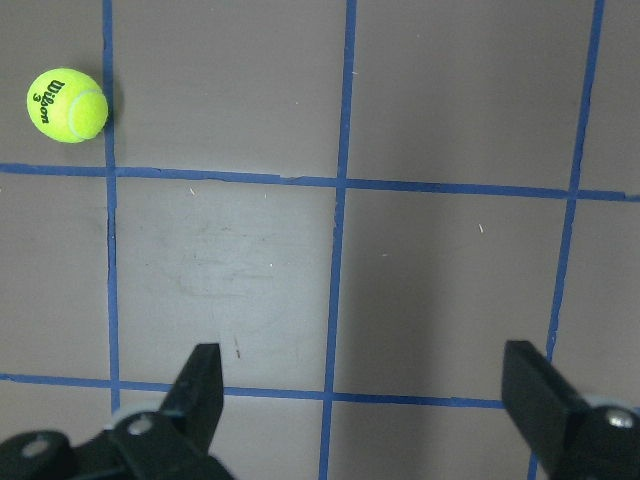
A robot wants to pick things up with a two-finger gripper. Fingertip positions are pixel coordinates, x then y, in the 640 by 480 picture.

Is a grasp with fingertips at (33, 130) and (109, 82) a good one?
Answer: Yes

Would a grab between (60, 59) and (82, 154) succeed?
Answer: Yes

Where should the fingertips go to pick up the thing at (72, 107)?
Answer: [[67, 153], [77, 59]]

